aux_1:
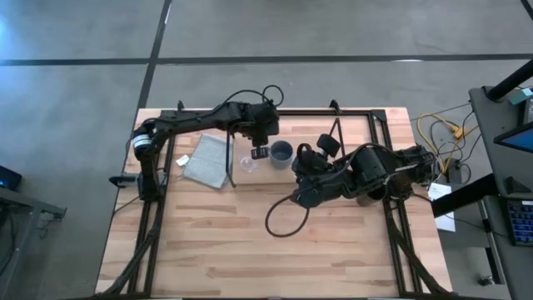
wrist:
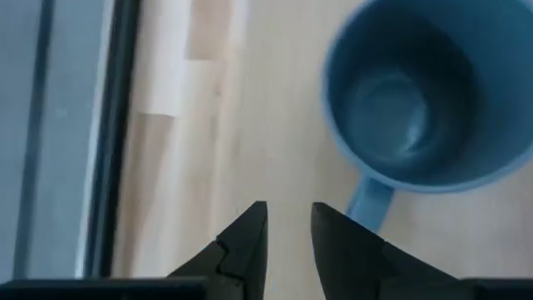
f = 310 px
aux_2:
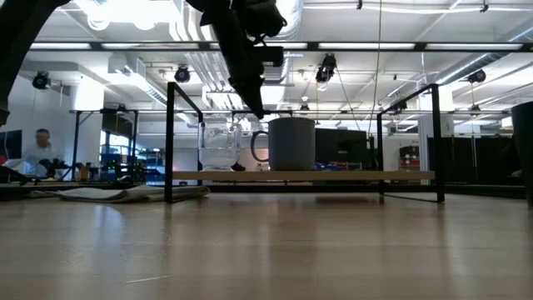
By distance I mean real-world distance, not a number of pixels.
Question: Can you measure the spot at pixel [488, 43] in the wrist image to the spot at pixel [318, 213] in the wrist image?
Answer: 11.7 cm

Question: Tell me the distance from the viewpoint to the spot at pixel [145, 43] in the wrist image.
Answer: 30.8 cm

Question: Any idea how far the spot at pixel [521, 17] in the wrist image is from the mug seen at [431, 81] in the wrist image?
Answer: 7.1 cm

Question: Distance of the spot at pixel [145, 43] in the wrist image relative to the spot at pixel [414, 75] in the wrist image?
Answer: 24.7 cm

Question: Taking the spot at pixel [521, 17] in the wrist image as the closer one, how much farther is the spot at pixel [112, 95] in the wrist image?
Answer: 17.9 cm

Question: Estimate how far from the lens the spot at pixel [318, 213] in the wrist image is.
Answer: 9.5 cm

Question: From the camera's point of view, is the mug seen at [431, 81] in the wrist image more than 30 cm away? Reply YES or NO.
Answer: NO

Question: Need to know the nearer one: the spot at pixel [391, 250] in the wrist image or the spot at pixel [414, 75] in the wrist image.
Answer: the spot at pixel [391, 250] in the wrist image

